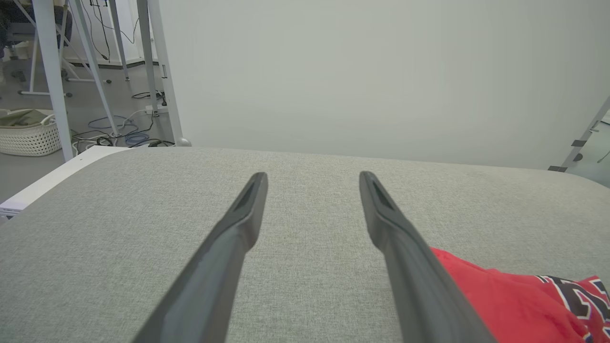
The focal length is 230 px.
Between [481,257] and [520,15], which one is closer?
[481,257]

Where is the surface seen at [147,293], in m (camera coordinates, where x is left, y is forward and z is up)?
(0.139, 0.200, -0.115)

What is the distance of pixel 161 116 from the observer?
149.1cm

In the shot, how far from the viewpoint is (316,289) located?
0.21 metres

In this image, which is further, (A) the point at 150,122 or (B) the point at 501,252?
(A) the point at 150,122

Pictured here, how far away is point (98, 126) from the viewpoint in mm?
1312

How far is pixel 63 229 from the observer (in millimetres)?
254

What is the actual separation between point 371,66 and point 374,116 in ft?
0.43

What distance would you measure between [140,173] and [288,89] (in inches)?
15.80

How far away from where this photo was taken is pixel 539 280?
0.21 metres

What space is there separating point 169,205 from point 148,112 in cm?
153.7

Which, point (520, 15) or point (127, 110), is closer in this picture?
point (520, 15)

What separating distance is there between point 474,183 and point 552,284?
231 millimetres

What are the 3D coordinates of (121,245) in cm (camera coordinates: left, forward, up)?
(19.2, 23.9, -8.7)

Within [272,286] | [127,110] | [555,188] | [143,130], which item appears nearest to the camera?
[272,286]

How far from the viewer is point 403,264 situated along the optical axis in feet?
0.22

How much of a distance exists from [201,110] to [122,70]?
2.39m

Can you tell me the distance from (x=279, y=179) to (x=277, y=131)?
1.154 ft

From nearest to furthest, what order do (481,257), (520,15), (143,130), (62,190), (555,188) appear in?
(481,257), (62,190), (555,188), (520,15), (143,130)

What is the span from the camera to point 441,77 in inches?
22.80

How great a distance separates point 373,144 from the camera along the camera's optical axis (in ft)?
2.25

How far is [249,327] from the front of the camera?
0.608ft

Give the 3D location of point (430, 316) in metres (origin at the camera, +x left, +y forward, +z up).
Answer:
(-0.029, 0.052, -0.035)
